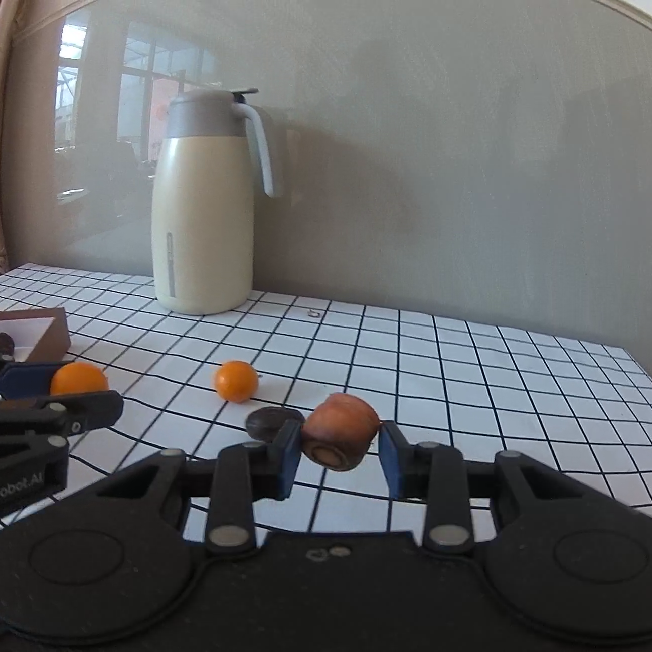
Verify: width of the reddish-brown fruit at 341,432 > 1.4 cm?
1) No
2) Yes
2)
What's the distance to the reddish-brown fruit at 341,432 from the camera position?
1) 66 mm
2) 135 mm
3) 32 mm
2)
